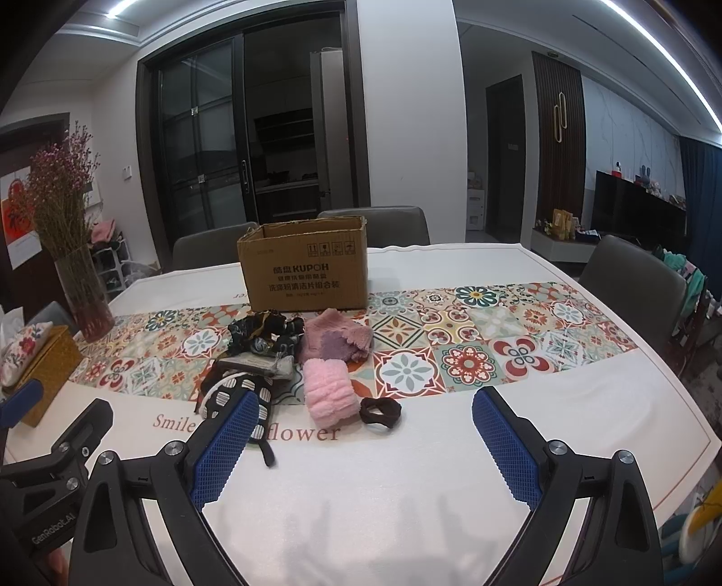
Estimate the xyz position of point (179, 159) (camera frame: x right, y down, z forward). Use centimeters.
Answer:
(-127.5, -103.9, 138.0)

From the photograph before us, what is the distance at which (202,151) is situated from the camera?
1379 millimetres

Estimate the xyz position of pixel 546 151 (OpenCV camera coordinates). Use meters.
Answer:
(1.756, -1.545, 1.937)

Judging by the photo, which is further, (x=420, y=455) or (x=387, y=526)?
(x=420, y=455)

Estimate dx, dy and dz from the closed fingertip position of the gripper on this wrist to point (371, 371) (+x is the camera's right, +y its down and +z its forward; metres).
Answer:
(0.007, 0.048, 0.253)

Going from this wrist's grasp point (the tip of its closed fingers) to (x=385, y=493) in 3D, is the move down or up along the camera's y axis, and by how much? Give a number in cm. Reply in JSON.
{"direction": "down", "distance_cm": 14.1}

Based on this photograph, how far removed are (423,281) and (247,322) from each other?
399 mm

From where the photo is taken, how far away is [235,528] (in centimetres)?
18.7

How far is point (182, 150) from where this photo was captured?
4.430ft

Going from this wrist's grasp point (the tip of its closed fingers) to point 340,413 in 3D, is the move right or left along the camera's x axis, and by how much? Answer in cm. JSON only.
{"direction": "left", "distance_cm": 2.7}

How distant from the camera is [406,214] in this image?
87.8cm

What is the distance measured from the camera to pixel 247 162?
1442 millimetres

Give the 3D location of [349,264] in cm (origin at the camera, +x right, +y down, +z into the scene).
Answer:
(-2.8, -8.0, 47.5)

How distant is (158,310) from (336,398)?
0.612 metres

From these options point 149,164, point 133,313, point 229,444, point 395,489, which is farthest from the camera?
point 149,164

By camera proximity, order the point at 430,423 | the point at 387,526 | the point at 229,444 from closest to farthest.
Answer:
the point at 229,444 → the point at 387,526 → the point at 430,423

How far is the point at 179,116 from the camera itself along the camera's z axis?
121.5cm

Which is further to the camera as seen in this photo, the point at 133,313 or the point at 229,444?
the point at 133,313

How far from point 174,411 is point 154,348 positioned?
219mm

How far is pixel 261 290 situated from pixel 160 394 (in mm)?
269

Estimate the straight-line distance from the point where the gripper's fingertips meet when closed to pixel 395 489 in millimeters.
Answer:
175

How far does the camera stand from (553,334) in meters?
0.413

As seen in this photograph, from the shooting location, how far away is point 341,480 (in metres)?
0.243

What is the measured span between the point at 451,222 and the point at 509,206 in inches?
78.57

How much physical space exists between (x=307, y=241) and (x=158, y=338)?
39.1 cm

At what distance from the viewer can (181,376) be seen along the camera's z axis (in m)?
0.378
